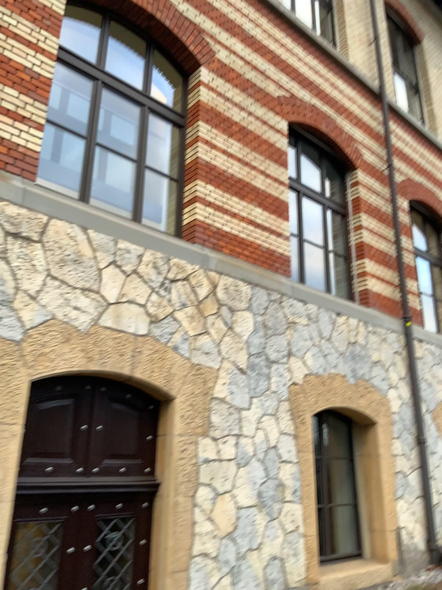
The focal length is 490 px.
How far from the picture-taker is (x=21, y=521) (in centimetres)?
354

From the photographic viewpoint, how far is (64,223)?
13.4ft

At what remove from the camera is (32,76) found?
14.3 feet

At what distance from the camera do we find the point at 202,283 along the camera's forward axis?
496cm

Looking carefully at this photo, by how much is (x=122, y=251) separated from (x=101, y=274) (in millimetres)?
320

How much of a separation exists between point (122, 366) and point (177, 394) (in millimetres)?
620

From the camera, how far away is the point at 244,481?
470 cm

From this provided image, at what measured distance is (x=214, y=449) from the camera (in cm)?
455

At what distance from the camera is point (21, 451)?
360cm

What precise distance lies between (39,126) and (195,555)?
3931mm

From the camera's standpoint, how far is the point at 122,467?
4.20 meters

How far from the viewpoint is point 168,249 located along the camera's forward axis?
4.80 metres

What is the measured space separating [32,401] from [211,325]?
185 cm

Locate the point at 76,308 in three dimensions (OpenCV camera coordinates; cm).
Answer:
(-117, 16, 397)

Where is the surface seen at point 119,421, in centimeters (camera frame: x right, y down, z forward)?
(-88, 116, 429)

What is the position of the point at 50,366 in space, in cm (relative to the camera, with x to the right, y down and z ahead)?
(-128, 59, 371)

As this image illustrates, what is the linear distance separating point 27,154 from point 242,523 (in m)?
3.82
